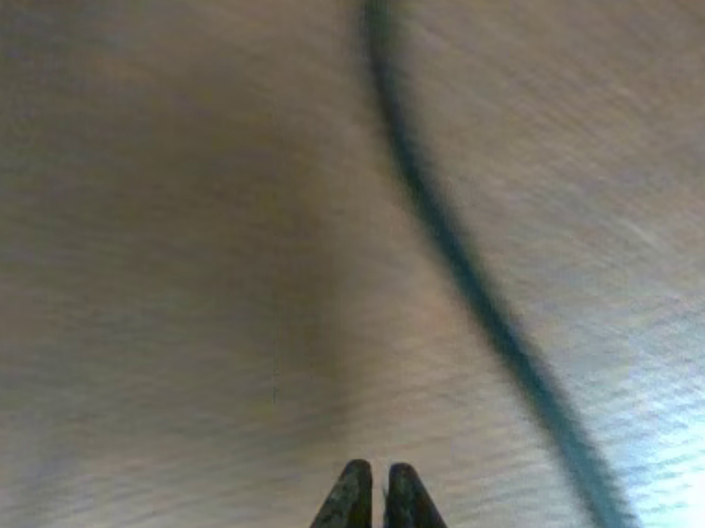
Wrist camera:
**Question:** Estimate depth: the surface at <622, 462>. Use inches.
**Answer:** About 4.4 in.

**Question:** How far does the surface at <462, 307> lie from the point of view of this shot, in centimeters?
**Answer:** About 11.3 cm.

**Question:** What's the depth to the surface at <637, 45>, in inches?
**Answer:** About 4.1 in.

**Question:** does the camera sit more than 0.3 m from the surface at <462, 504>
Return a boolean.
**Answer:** False

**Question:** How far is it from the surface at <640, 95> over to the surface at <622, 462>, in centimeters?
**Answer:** About 6.8 cm.

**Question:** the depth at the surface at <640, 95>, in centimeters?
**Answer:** About 10.6 cm.

